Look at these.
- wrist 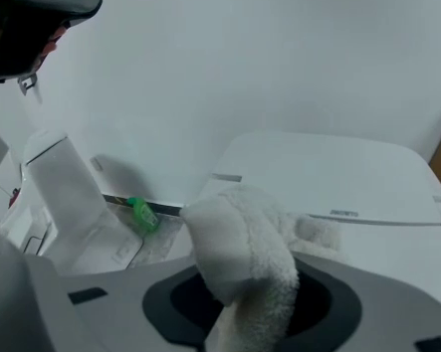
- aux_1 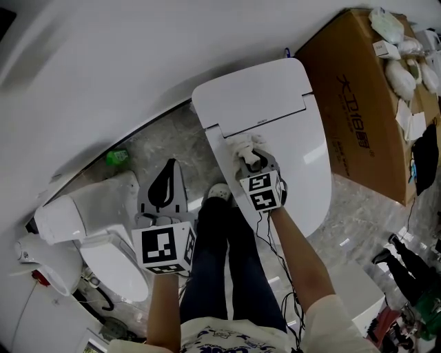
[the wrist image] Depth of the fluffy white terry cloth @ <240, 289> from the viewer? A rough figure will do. about 71 mm
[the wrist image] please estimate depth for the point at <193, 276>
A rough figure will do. about 70 mm
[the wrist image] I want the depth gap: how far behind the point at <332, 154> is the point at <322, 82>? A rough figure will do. about 48 mm
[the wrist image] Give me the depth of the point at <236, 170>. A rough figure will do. about 230 mm
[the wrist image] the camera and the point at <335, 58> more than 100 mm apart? yep
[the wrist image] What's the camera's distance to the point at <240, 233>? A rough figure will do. about 78 mm
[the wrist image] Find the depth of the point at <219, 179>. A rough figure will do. about 224 mm
